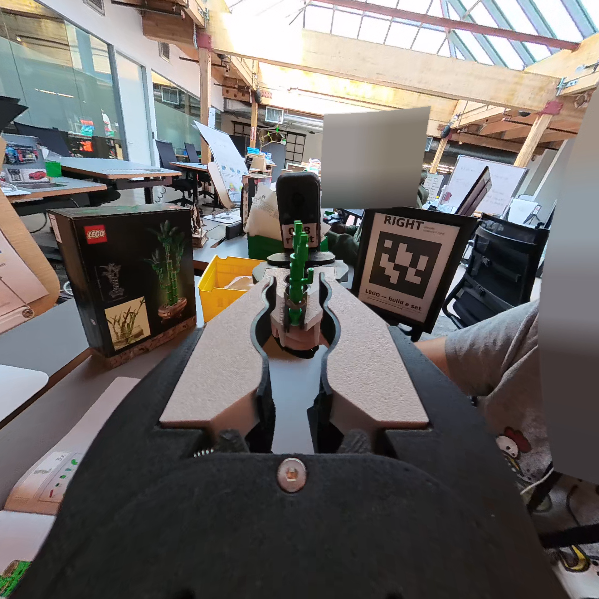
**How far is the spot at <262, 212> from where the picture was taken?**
84.9 cm.

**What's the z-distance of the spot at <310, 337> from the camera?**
26.2 cm.

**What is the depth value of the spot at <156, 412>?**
6.6 cm.

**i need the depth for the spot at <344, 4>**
447.2 cm.

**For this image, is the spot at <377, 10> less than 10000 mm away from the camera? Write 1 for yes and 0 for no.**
1

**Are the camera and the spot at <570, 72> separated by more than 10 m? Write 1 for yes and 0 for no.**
0

